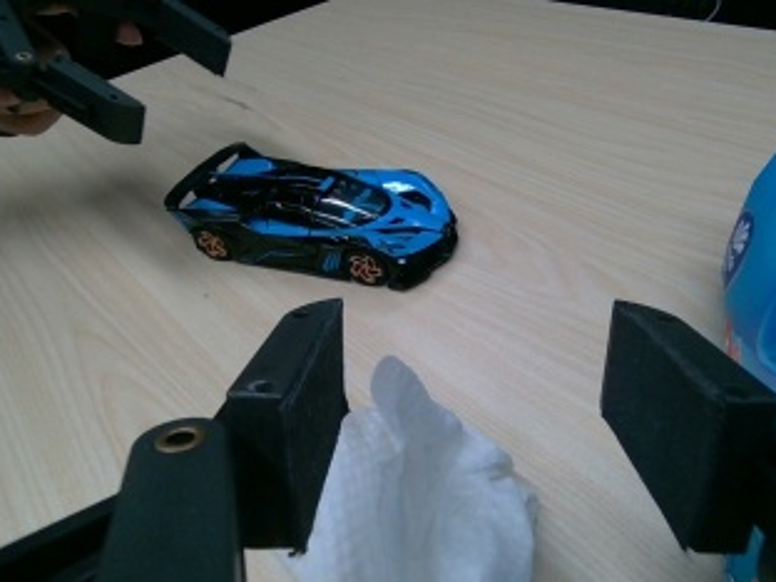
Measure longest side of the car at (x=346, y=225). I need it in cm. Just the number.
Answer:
15.4
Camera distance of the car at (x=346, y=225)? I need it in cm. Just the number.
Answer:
26.1
